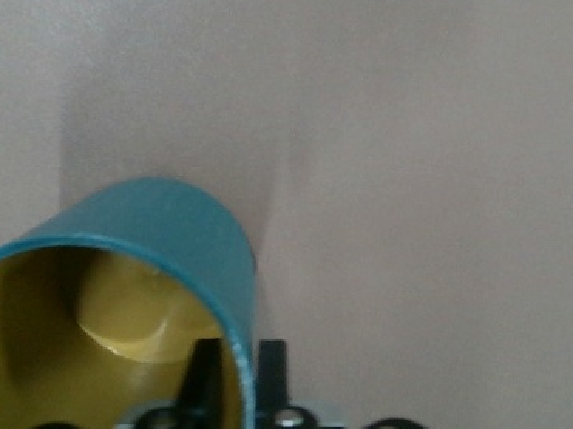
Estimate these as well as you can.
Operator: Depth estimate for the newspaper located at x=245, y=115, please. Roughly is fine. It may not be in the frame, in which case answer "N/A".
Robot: N/A
